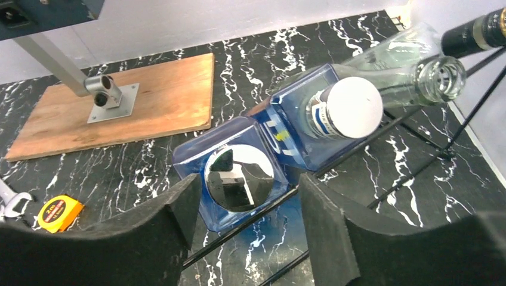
the wooden board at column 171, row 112 depth value:
51 centimeters
the yellow tape measure left/right of gripper:
Left
left or right from the gripper to the wooden board:
Left
the yellow tape measure depth along approach from the gripper tips:
11 centimeters
